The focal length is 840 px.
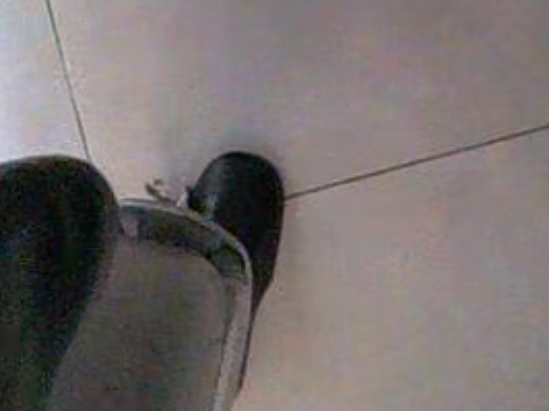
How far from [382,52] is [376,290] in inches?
7.02

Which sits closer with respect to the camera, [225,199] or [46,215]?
[46,215]

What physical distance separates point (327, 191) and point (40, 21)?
24.3 cm

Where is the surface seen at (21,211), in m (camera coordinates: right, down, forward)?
(-0.024, 0.000, 0.082)

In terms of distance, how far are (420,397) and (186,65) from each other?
0.305 meters

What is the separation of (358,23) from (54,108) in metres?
0.230

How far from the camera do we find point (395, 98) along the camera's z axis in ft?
2.021

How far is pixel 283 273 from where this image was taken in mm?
639

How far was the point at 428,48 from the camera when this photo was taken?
2.002 ft

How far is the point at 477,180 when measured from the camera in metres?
0.621

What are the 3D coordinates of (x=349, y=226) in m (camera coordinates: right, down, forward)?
(0.057, 0.015, 0.631)

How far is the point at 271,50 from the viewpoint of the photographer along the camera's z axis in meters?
0.612

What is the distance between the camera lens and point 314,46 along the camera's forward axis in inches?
24.08

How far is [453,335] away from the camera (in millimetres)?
637

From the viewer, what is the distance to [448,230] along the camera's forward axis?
0.627 m

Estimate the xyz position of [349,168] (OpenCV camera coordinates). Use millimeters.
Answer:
(57, -28, 625)

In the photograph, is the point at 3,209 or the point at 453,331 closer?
the point at 3,209

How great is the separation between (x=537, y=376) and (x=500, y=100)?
212 millimetres

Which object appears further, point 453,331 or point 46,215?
point 453,331

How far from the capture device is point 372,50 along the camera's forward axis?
0.611 m

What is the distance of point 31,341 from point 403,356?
578 millimetres
